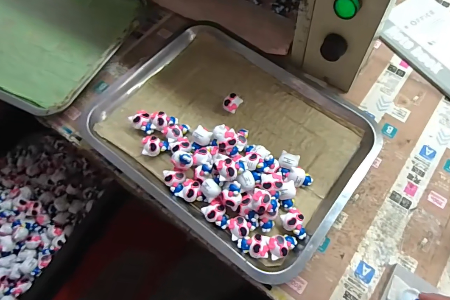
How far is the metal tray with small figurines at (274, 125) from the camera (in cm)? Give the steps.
Edges: (117, 79), (323, 242)
True size ≈ 35.7 cm
Apparent size = √((323 - 117)² + (242 - 79)²) = 263 px
Focal length ≈ 310 px
Depth = focal length × true size / apparent size = 310 × 35.7 / 263 = 42.1 cm
